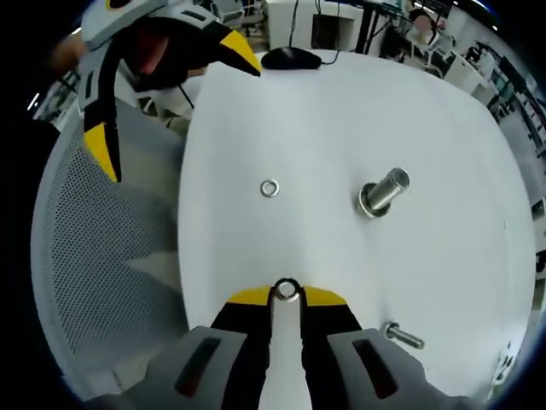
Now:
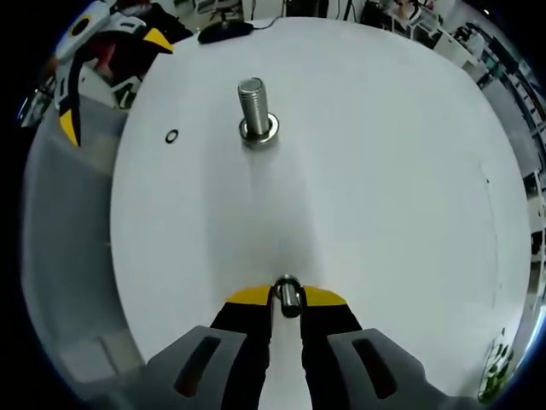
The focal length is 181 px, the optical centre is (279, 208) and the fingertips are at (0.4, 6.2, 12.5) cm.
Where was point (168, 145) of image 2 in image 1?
[266, 199]
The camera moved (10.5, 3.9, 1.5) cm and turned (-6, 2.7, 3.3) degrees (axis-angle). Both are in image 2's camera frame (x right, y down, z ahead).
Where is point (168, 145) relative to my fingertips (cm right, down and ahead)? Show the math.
In image 1: (266, 199)
Lens distortion: too large to triangulate
Depth by eye ≈ 16.7 cm
Right of the camera ≈ -12.4 cm
Down from the camera ≈ -7.1 cm
Offset = (right, down, depth) − fingertips = (-12.4, -7.1, 16.7) − (0.4, 6.2, 12.5) = (-12.8, -13.3, 4.2) cm
Would the fingertips close on that exact spot? no
